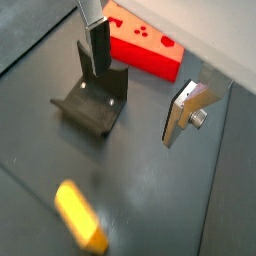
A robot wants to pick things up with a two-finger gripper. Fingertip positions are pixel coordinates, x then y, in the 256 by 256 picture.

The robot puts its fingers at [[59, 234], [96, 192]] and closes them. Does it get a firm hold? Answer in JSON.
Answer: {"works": true}

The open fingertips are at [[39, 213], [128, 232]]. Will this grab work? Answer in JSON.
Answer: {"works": true}

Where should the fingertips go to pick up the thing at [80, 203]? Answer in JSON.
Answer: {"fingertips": [[66, 240], [98, 199]]}

